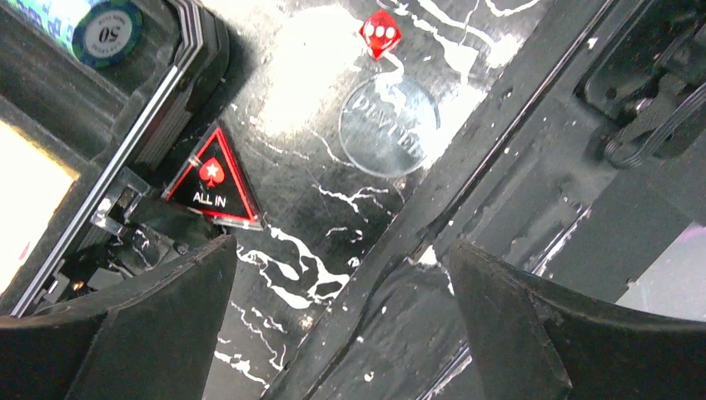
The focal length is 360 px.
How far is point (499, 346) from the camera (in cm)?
10.1
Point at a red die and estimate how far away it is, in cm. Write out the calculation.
Pixel: (378, 31)
Endpoints: (367, 44), (394, 22)
Size in pixels = sqrt((394 - 367)^2 + (44 - 22)^2) = 35 px
Real size: about 1.7 cm
Depth = focal length * real size / size in pixels = 360 * 1.7 / 35 = 17.5 cm
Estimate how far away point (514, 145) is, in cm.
21.3
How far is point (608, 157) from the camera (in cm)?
19.7
